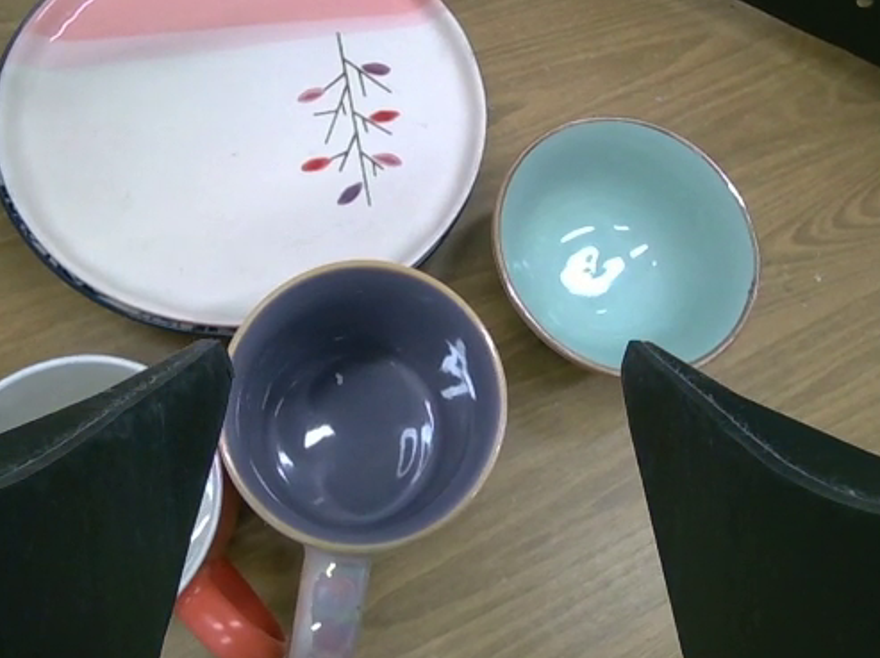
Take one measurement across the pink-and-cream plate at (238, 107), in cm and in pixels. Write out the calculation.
Physical span ≈ 21.1 cm
Opposite edges: (4, 202), (465, 34)
Apparent span = sqrt((465 - 4)^2 + (202 - 34)^2) = 491 px
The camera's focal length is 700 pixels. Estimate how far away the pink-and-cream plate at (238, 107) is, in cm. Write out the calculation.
Distance = focal length * physical span / apparent span = 700 * 21.1 / 491 = 30.1 cm
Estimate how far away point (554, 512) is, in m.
0.316
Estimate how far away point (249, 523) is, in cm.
29.3
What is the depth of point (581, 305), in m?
0.320
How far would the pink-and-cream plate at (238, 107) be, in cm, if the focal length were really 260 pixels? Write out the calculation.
Distance = focal length * physical span / apparent span = 260 * 21.1 / 491 = 11.2 cm
